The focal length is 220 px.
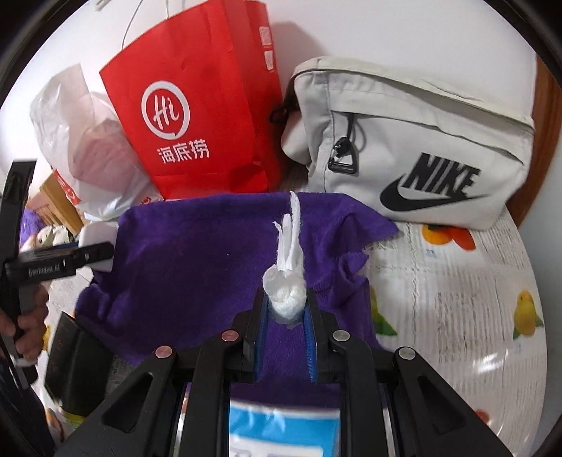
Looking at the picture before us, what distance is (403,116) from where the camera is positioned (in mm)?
159

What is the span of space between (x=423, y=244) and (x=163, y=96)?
0.357 metres

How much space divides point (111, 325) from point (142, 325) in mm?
60

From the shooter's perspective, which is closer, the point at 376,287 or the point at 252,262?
the point at 376,287

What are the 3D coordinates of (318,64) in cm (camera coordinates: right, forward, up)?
(3.3, 15.9, 17.2)

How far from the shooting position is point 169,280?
23.0 cm

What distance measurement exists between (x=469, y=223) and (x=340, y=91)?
220 mm

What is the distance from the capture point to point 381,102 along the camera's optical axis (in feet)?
0.526

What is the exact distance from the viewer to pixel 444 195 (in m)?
0.185

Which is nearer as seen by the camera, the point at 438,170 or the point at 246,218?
the point at 438,170

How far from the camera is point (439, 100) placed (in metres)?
0.141

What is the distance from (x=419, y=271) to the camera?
0.648 ft

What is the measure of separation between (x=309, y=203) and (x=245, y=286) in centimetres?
11.3

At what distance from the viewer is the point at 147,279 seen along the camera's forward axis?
0.234m

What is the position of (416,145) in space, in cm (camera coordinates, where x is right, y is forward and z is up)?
(12.7, 16.7, 9.1)

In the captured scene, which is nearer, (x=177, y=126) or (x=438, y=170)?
(x=438, y=170)

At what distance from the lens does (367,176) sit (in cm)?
20.7
